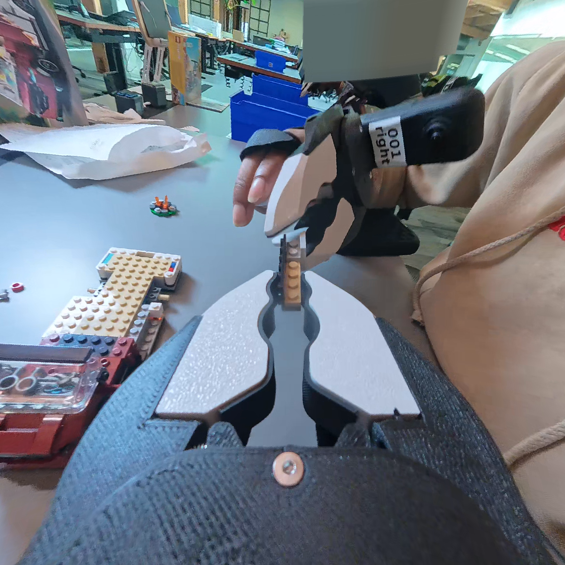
- Please tell me the depth of the surface at <493, 153> as seen from the camera. Use a full sentence.
- The depth at the surface at <493, 153> is 0.305 m.
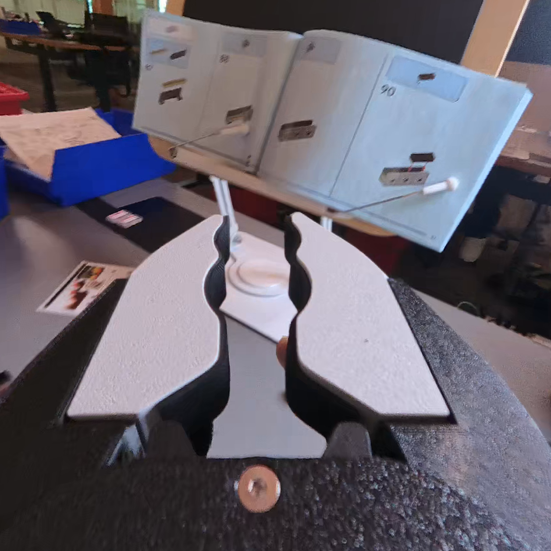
- Please tell me the depth of the surface at <300, 324> as seen from the camera. Use a full sentence.
- The depth at the surface at <300, 324> is 0.083 m.
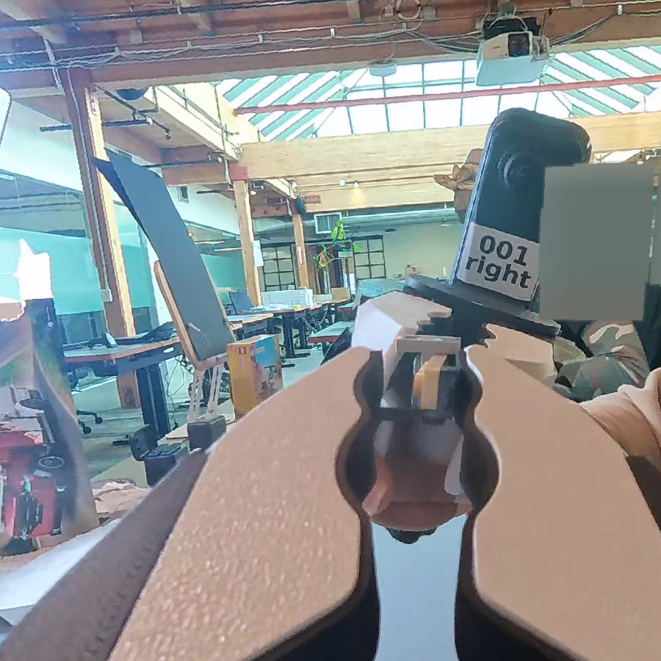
- Please tell me the depth of the surface at <10, 511> as seen from the camera. Use a full sentence.
- The depth at the surface at <10, 511> is 0.623 m.
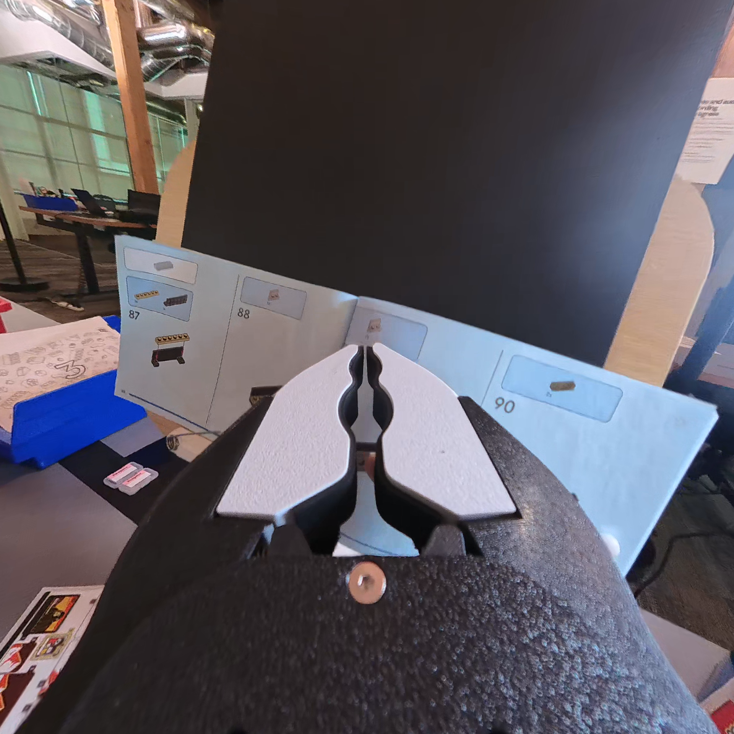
- Please tell me the depth of the surface at <576, 111> as seen from the camera. Use a full sentence.
- The depth at the surface at <576, 111> is 0.145 m.
